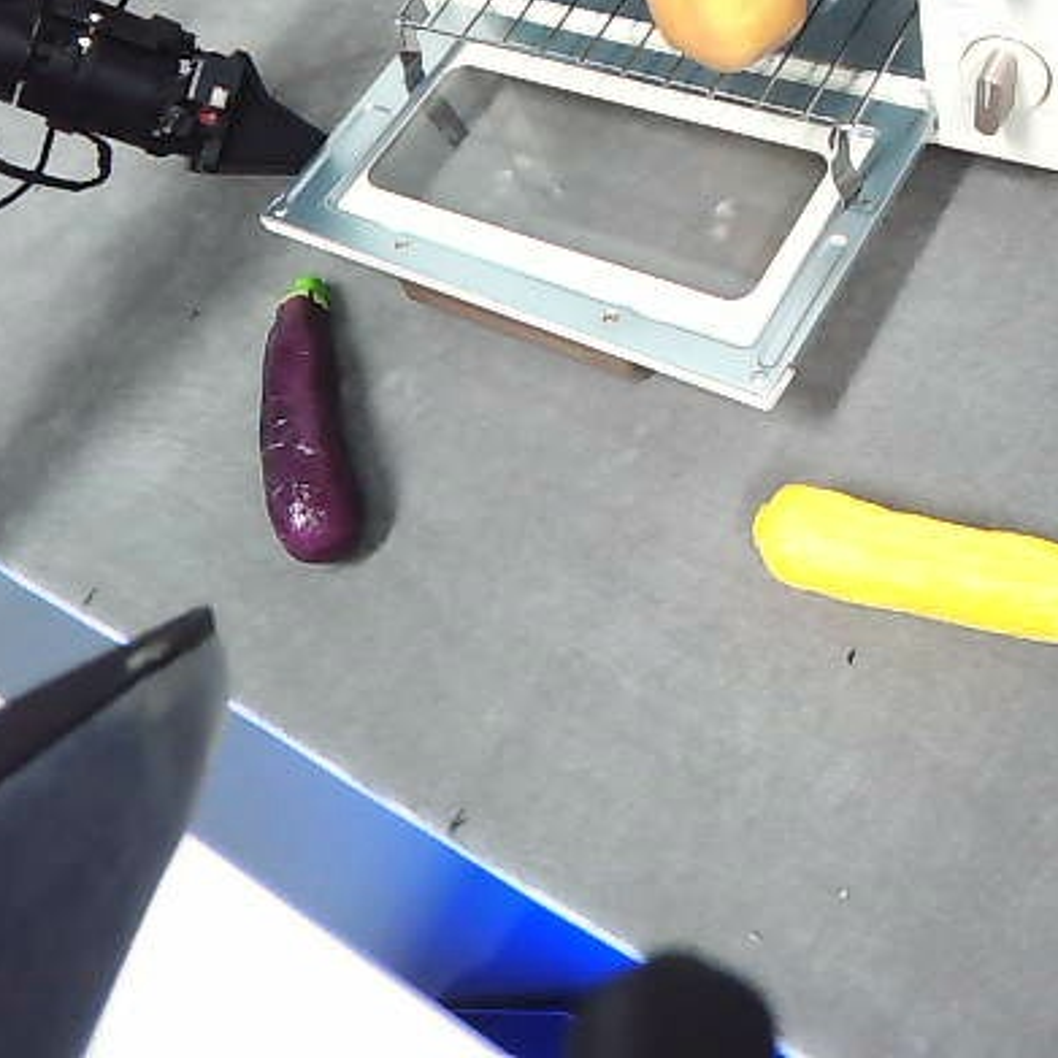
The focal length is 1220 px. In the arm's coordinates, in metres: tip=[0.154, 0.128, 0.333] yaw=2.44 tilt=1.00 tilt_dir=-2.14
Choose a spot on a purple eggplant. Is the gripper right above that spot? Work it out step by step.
Purple eggplant: at (304, 474)
Going straight down, the gripper lands at: (840, 1056)
Gap right in the picture ≈ -0.207 m
Gap up in the picture ≈ 0.219 m
Picture right, in the arm's axes = (cos(yaw), sin(yaw)) = (cos(2.44), sin(2.44)) = (-0.764, 0.645)
Picture up, in the arm's axes = (-sin(yaw), cos(yaw)) = (-0.645, -0.764)
Move = gap right · picture right + gap up · picture up = -0.207 · (-0.764, 0.645) + 0.219 · (-0.645, -0.764) = (0.017, -0.301) m
Goal = tip + move = (0.154, 0.128) + (0.017, -0.301) = (0.171, -0.173) m
Length of the move = √(0.017² + (-0.301)²) = 0.301 m
Lined up (within 0.02 m)? 0.301 ≥ 0.02, so no
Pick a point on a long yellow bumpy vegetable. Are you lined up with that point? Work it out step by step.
Long yellow bumpy vegetable: at (1002, 583)
Going straight down, the gripper lands at: (840, 1056)
Gap right in the picture ≈ 0.071 m
Gap up in the picture ≈ 0.140 m
Picture right, in the arm's axes = (cos(yaw), sin(yaw)) = (cos(2.44), sin(2.44)) = (-0.764, 0.645)
Picture up, in the arm's axes = (-sin(yaw), cos(yaw)) = (-0.645, -0.764)
Move = gap right · picture right + gap up · picture up = 0.071 · (-0.764, 0.645) + 0.140 · (-0.645, -0.764) = (-0.145, -0.061) m
Goal = tip + move = (0.154, 0.128) + (-0.145, -0.061) = (0.009, 0.067) m
Length of the move = √((-0.145)² + (-0.061)²) = 0.157 m
Lined up (within 0.02 m)? 0.157 ≥ 0.02, so no
